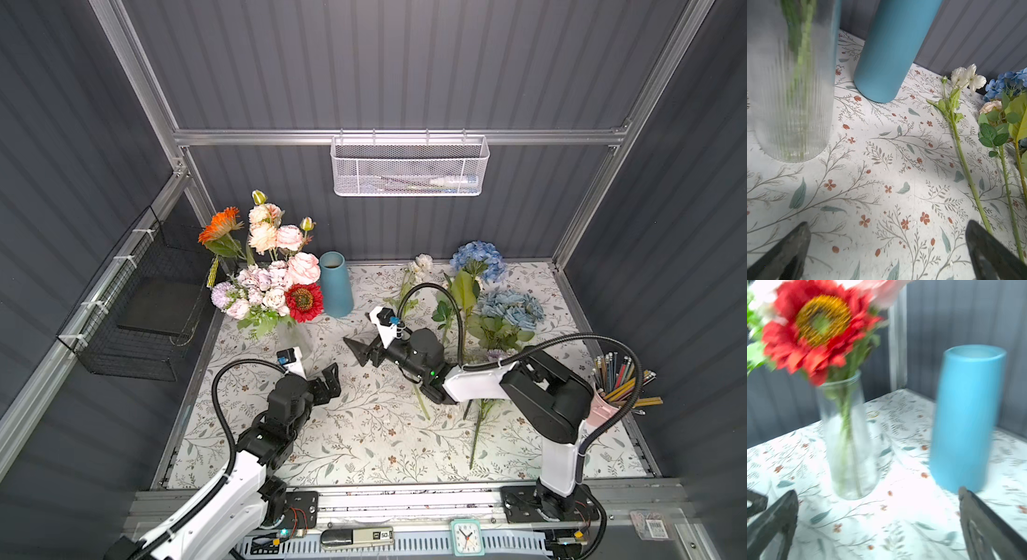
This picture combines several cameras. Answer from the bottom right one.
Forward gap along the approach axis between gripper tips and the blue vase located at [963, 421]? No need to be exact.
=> 5 in forward.
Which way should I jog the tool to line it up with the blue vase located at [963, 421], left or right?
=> Right, as far as I can tell.
